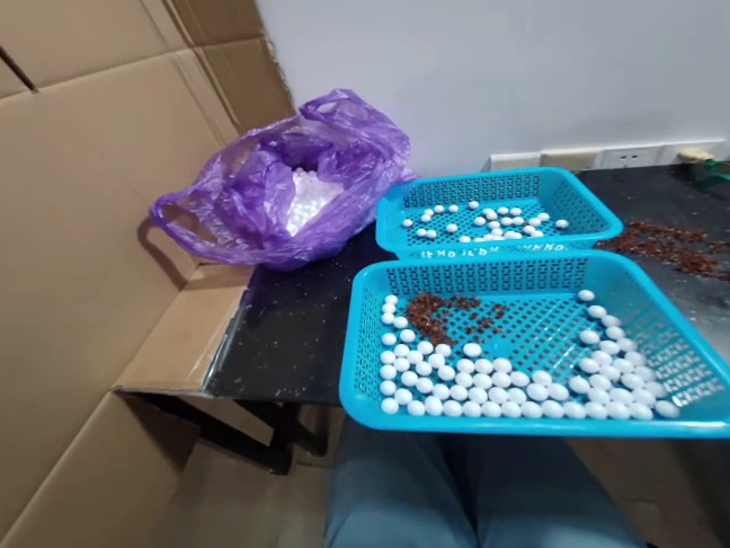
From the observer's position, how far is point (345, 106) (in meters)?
0.54

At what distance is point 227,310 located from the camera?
0.48 metres

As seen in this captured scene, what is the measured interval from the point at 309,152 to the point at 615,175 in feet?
1.74

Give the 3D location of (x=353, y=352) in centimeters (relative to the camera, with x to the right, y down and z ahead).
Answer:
(-1.1, 8.9, 34.6)

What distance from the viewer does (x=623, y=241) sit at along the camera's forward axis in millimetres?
467

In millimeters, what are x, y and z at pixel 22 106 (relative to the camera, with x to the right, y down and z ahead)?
(-327, -209, 302)

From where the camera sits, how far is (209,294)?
20.36 inches

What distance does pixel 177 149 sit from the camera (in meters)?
0.49

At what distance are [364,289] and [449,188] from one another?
0.29 metres

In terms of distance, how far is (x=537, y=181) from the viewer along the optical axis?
547mm

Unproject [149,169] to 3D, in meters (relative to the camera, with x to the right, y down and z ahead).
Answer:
(-0.284, -0.180, 0.441)

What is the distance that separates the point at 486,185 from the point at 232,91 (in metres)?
0.46

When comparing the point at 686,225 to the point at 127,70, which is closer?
the point at 127,70

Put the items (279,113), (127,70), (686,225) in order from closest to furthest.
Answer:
(127,70) → (686,225) → (279,113)

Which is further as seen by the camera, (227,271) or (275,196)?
(227,271)

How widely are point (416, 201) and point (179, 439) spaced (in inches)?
21.74

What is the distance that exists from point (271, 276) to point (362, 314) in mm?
199

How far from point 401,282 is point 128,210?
1.154 ft

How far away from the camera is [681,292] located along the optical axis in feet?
1.34

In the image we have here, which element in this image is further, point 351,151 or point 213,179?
point 351,151

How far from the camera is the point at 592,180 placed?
598 millimetres

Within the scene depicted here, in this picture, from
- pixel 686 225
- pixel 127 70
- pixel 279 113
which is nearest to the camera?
pixel 127 70

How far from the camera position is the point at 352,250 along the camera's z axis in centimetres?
56.2
